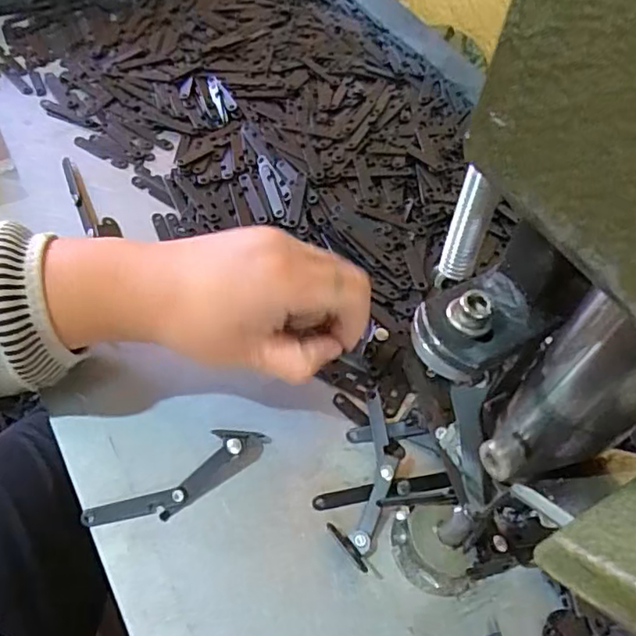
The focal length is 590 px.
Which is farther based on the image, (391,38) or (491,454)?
(391,38)

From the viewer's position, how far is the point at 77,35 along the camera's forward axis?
534mm

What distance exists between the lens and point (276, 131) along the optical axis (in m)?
0.464

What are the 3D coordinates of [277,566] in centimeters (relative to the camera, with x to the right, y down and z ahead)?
(-2.0, 12.3, 29.2)

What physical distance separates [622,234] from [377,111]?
1.380 ft

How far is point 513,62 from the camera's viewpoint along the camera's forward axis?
3.73 inches

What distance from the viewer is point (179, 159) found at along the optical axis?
447 mm

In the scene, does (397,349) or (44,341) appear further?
(397,349)

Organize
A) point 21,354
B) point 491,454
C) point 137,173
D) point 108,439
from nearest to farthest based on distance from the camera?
point 491,454
point 21,354
point 108,439
point 137,173

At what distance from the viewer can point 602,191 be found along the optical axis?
3.60 inches

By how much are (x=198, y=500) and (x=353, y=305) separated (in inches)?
5.13

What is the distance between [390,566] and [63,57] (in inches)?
19.08

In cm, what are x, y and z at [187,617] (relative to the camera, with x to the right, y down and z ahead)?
(-6.1, 14.1, 27.7)

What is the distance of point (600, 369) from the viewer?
149 mm

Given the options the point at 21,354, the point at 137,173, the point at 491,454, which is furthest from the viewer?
the point at 137,173

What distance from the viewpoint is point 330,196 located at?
425 mm

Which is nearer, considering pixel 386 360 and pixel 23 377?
pixel 23 377

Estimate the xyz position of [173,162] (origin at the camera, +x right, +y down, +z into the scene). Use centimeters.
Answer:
(-11.0, -11.7, 44.7)

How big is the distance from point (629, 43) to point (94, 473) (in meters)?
0.308

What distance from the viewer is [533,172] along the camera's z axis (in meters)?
0.101

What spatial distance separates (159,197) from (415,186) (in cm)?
18.7

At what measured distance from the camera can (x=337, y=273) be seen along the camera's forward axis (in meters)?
0.282

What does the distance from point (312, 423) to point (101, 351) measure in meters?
0.132
